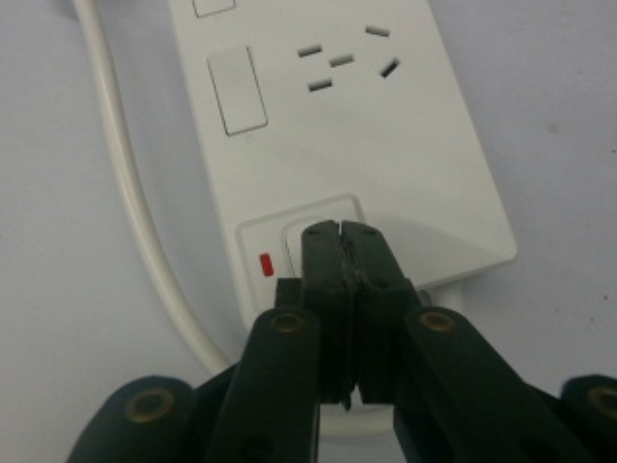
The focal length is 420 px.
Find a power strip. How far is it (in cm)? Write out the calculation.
Location: (338, 134)
Edges: (208, 166), (462, 104)
Size in pixels = √((462 − 208)² + (166 − 104)²) = 261 px
Actual size ≈ 8.2 cm
Distance = focal length × actual size / size in pixels = 420 × 8.2 / 261 = 13.2 cm
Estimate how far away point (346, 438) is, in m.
0.139
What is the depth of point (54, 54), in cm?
16.7
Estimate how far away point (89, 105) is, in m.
0.163
